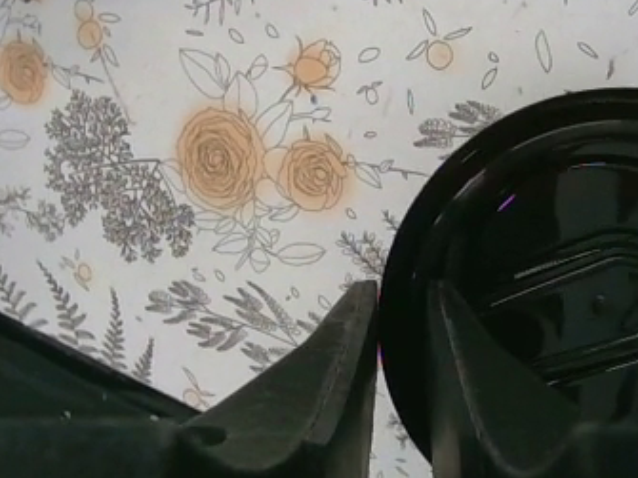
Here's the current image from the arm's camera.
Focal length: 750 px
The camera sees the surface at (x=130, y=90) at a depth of 0.31 meters.
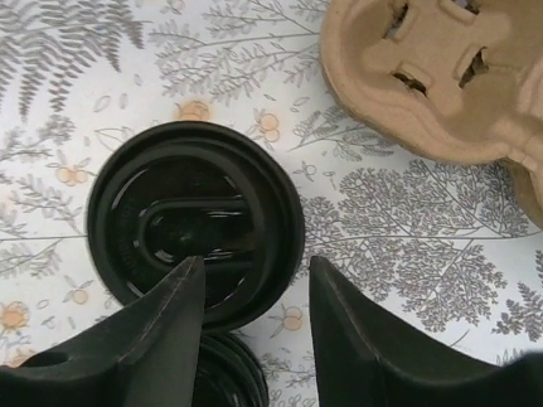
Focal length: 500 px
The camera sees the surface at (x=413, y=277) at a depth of 0.29 meters.
